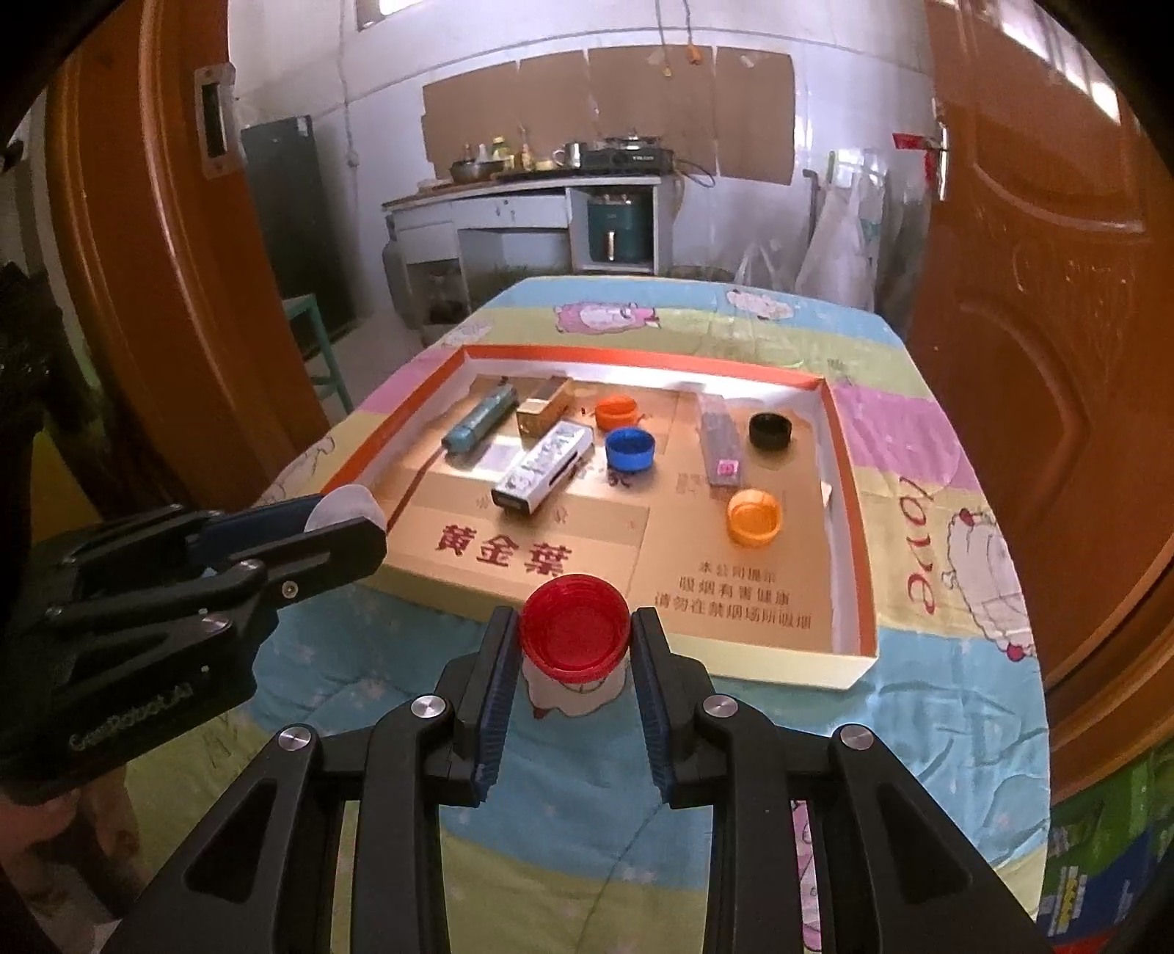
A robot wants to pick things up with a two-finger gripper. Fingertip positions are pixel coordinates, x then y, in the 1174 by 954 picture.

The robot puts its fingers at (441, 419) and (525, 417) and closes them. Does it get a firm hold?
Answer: No

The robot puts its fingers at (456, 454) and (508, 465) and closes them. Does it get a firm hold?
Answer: No

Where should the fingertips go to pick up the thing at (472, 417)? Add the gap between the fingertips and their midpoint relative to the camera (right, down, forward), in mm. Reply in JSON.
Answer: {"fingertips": [[459, 415], [506, 421]], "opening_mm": 40, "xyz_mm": [-70, -61, 317]}

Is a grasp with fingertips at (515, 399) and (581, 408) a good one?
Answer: Yes

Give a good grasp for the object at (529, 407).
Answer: [[510, 404], [583, 409]]

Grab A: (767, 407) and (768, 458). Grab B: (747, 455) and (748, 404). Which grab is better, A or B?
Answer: A

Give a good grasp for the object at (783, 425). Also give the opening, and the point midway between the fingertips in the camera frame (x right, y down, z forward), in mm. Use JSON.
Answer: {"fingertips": [[756, 405], [784, 462]], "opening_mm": 62, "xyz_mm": [128, -48, 286]}

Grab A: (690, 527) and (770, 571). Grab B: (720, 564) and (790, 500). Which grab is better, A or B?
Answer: B

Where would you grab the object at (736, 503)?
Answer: [[706, 511], [795, 540]]

